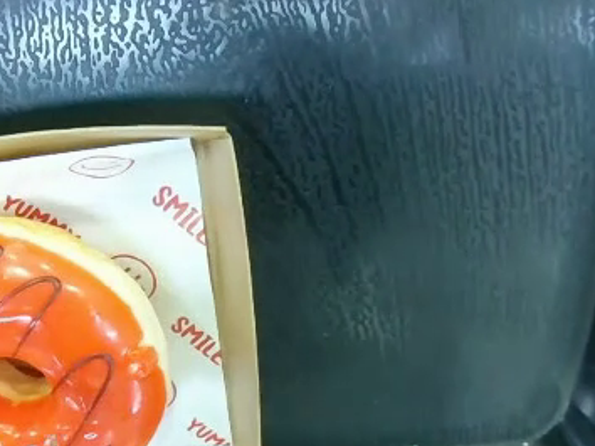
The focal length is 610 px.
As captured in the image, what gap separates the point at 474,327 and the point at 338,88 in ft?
0.313

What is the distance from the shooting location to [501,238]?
193mm

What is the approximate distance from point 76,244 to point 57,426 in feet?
0.173

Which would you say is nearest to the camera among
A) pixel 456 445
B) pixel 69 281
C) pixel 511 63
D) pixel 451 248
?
pixel 69 281

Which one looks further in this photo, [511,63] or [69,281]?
[511,63]

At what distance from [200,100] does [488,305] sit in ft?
0.382

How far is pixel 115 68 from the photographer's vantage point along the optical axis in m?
0.161

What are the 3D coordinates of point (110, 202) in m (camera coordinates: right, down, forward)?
(-0.046, -0.006, 0.147)

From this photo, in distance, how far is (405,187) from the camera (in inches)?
7.18

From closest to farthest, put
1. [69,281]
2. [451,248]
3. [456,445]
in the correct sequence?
[69,281]
[451,248]
[456,445]

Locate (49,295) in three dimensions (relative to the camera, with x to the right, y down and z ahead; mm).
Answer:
(-60, 17, 139)

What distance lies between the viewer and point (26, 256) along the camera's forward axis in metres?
0.138

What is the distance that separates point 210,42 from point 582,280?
0.486 feet

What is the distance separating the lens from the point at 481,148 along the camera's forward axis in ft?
0.591

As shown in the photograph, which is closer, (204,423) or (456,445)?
(204,423)

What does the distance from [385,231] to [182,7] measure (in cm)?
8.9

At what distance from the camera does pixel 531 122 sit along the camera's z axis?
178 millimetres

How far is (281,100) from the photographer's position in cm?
16.9

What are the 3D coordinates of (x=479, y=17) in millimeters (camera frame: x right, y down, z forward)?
(53, -59, 165)

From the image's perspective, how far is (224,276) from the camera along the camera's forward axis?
16.1cm

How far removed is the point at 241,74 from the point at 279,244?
53 millimetres

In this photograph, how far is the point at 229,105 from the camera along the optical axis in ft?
0.552

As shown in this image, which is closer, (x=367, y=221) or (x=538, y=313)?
(x=367, y=221)
